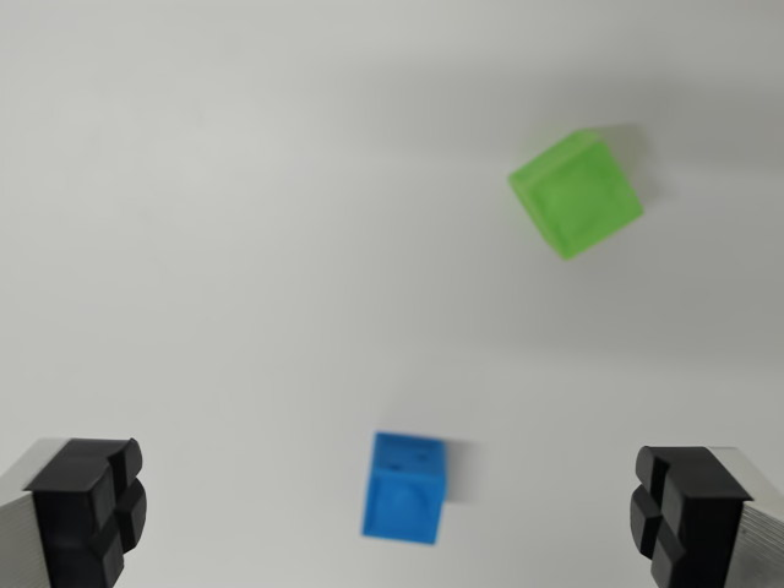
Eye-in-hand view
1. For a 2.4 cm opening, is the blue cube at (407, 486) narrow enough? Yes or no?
no
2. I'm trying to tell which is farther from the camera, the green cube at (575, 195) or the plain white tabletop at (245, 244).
The plain white tabletop lies farther out.
